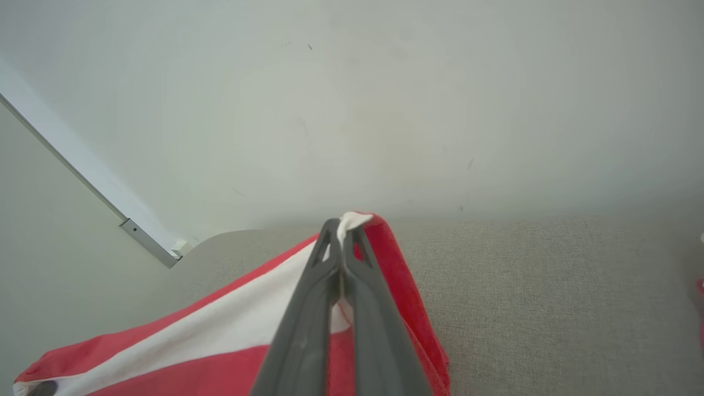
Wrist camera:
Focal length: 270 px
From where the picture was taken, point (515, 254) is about 0.244 m away.
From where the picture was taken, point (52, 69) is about 0.624 m away.
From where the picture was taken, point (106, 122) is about 0.673 m away.
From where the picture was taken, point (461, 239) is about 0.281 m away.
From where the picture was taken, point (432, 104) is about 0.358 m away.
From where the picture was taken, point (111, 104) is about 0.616 m away.
